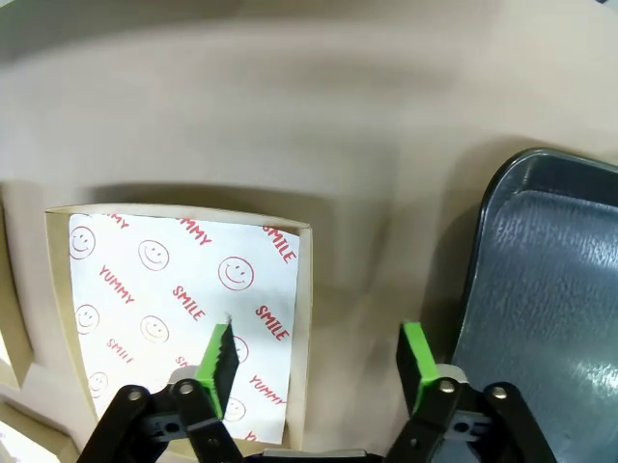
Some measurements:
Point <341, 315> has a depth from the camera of 0.168 meters.
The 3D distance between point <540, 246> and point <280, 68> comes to 0.149 meters.
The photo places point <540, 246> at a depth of 0.149 meters.
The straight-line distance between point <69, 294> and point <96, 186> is 0.062 meters.
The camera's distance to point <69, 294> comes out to 0.159 meters.
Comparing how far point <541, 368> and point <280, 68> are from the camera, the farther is point <541, 368>.
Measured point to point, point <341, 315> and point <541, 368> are 0.126 meters apart.
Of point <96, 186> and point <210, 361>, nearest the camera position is point <210, 361>.
